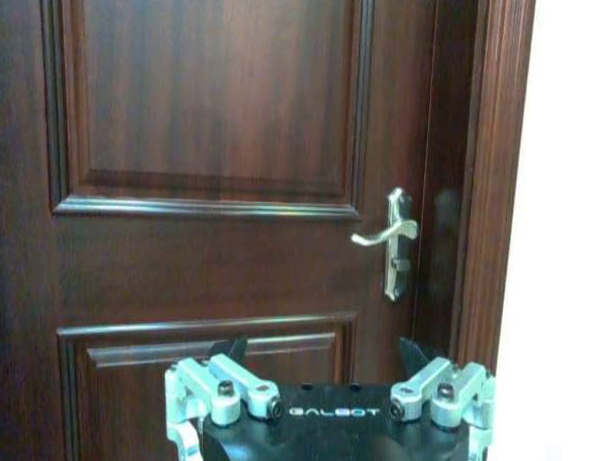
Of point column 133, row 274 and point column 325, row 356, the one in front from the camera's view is point column 133, row 274.
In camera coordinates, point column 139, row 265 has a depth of forty-six centimetres.
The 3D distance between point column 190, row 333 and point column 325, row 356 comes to twenty-two centimetres.
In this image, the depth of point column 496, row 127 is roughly forty-six centimetres.
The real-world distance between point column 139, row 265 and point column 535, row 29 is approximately sixty-three centimetres.
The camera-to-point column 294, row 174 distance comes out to fifty-one centimetres.
